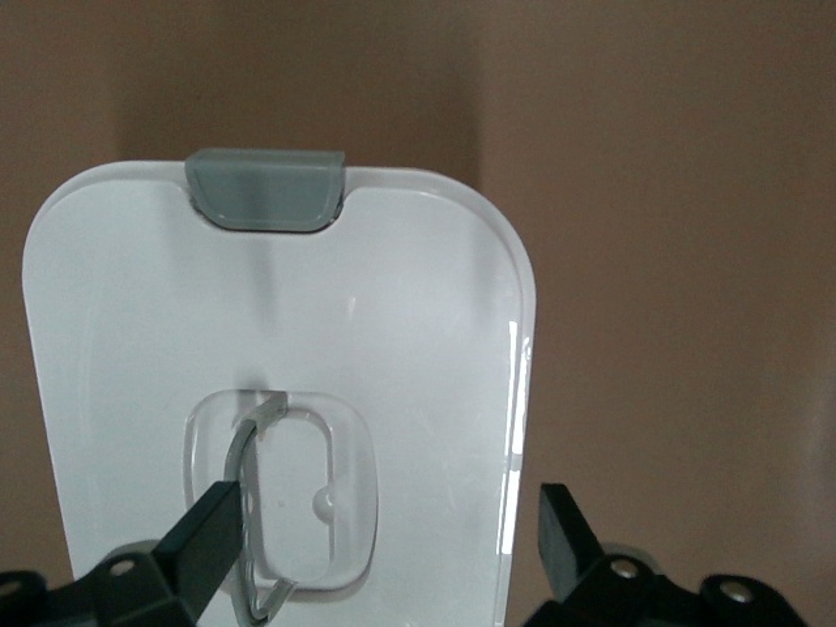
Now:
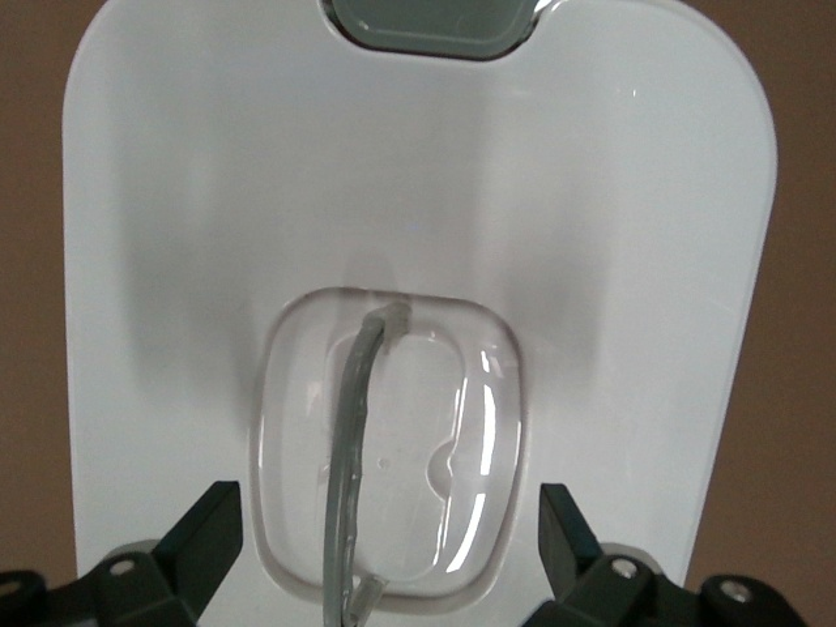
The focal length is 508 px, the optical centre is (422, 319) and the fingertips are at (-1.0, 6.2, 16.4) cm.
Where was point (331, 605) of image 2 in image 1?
[239, 606]
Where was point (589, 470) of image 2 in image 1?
[424, 501]
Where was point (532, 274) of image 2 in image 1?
[366, 374]
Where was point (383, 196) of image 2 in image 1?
[253, 327]
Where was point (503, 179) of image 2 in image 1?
[335, 312]
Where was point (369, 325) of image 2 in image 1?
[257, 412]
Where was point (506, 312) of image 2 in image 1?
[351, 400]
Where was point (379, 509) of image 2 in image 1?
[281, 535]
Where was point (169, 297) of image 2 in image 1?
[115, 403]
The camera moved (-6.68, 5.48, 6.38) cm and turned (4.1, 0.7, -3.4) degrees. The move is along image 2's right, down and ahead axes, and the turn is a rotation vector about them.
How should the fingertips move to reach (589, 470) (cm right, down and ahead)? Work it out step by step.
Match in image 1: (424, 501)
Lens distortion: small
Corrected for the turn = (424, 501) rotated by (-4.1, -0.7, 3.4) degrees = (406, 543)
Parallax in x = 406 - 589 = -183 px
Pixels from centre = 406 - 422 = -16 px
Depth = (focal length · move right - pixels from centre · move ahead) / parallax = (508 · (-6.68) - (-16) · 6.38) / (-183) = (-3393.44 - (-102.08)) / (-183) = -3291.36 / (-183) = 18.0 cm
Right of the camera = (x - centre x) · depth / focal length = (589 - 422) · 18.0 / 508 = 5.9 cm
Down from the camera = (y - centre y) · depth / focal length = (470 - 319) · 18.0 / 508 = 5.4 cm
Offset = (right, down, depth) - fingertips = (5.9, 5.4, 18.0) - (-1.0, 6.2, 16.4) = (6.9, -0.8, 1.6) cm
Between the fingers? no
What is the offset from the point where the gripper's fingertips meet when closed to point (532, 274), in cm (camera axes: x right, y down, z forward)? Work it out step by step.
Match in image 1: (366, 374)
Lens distortion: small
Corrected for the turn = (366, 374) rotated by (-4.1, -0.7, 3.4) degrees = (355, 408)
Parallax in x = 355 - 532 = -177 px
Pixels from centre = 355 - 422 = -67 px
Depth = (focal length · move right - pixels from centre · move ahead) / parallax = (508 · (-6.68) - (-67) · 6.38) / (-177) = (-3393.44 - (-427.46)) / (-177) = -2965.98 / (-177) = 16.8 cm
Right of the camera = (x - centre x) · depth / focal length = (532 - 422) · 16.8 / 508 = 3.6 cm
Down from the camera = (y - centre y) · depth / focal length = (274 - 319) · 16.8 / 508 = -1.5 cm
Offset = (right, down, depth) - fingertips = (3.6, -1.5, 16.8) - (-1.0, 6.2, 16.4) = (4.6, -7.7, 0.4) cm
Between the fingers? no
